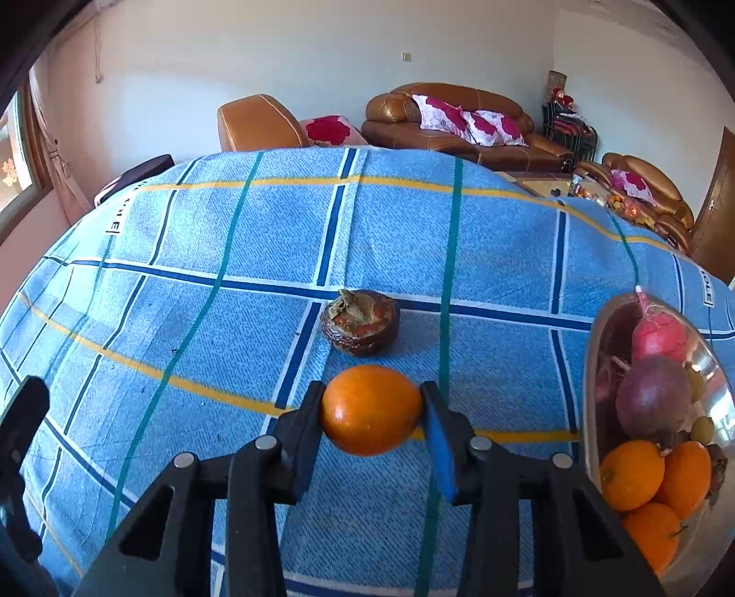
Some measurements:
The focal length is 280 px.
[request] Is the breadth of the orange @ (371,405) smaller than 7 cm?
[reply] yes
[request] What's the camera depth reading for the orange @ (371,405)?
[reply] about 9.3 cm
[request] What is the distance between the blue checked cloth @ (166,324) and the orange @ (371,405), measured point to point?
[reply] about 15.7 cm
